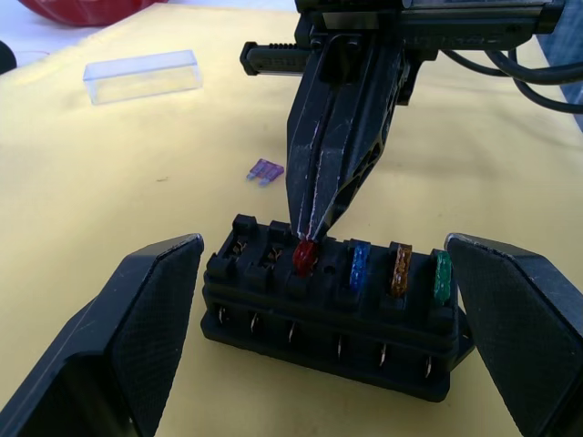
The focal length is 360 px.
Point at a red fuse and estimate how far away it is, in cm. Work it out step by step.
Position in the image: (305, 254)
Edges: (297, 273), (312, 240)
Size in the image = √((312 - 297)² + (273 - 240)²) = 36 px
True size ≈ 1.3 cm
Depth = focal length · true size / size in the image = 360 · 1.3 / 36 = 13.0 cm
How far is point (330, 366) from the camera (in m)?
0.132
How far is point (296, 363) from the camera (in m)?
0.138
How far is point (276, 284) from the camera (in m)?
0.131
